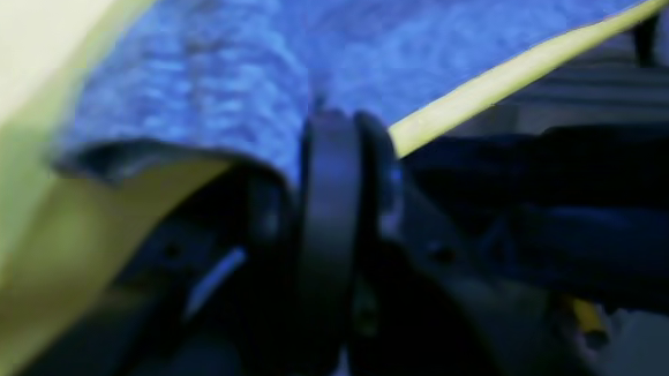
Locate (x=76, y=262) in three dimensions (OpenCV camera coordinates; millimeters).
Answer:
(-59, 17, 141)

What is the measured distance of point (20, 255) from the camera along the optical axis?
13.2 centimetres

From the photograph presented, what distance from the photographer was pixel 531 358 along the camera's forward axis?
2.71 inches

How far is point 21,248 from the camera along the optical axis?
132 millimetres

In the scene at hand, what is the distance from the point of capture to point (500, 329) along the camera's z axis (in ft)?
0.238

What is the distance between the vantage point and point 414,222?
0.092m

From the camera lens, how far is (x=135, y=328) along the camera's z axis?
0.074m

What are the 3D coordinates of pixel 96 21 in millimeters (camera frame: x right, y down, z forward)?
(-52, -36, 135)

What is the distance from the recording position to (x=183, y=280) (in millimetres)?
83

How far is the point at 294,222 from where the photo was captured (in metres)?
0.096

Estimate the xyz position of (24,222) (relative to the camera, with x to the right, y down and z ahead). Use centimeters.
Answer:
(-6.6, 0.7, 13.2)

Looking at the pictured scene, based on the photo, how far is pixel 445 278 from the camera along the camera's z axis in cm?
8.1
